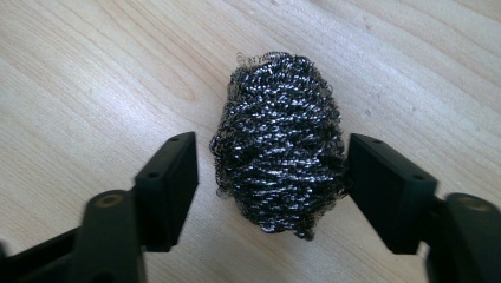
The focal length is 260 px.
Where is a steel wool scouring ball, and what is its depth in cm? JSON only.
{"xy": [280, 142], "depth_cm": 8.6}
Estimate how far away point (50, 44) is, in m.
0.132
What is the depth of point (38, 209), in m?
0.138
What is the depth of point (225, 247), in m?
0.135
